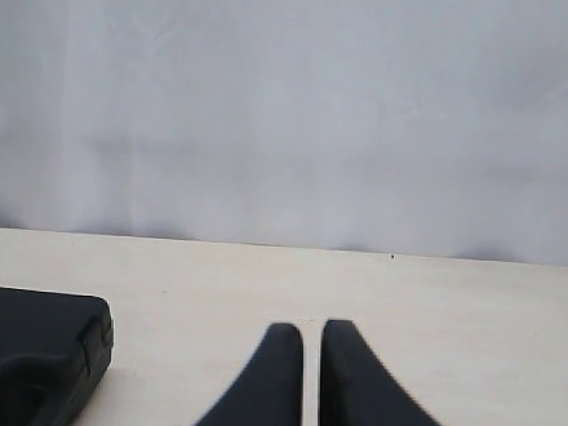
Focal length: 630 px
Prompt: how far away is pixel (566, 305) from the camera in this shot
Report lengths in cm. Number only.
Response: 65.9

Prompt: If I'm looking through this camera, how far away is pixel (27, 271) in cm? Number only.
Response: 62.8

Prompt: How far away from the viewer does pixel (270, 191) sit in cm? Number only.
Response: 70.3

